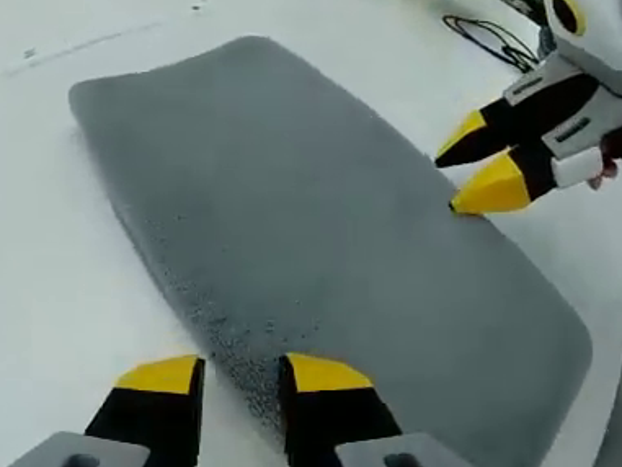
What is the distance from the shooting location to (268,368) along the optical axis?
13.0 cm

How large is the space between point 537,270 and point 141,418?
23.3 cm

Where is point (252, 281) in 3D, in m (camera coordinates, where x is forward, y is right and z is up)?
(0.148, -0.025, -0.021)

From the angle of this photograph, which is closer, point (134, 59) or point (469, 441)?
point (469, 441)

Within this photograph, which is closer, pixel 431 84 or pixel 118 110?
pixel 118 110

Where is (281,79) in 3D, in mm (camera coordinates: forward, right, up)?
(234, -19, 112)

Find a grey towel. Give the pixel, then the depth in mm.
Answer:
(284, 211), 172 mm

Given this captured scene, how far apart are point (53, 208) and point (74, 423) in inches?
4.67

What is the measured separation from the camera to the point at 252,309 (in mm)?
141

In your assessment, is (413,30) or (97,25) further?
(413,30)

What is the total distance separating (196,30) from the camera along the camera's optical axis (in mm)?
300

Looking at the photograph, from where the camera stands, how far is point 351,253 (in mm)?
168

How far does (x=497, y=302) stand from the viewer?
0.173 meters

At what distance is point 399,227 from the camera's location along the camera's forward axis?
184mm

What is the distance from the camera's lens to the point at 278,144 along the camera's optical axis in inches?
7.72

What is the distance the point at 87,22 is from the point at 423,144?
38.0 centimetres

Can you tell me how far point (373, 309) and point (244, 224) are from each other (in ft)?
0.237

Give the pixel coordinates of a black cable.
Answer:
(488,40)

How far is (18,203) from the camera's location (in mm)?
148
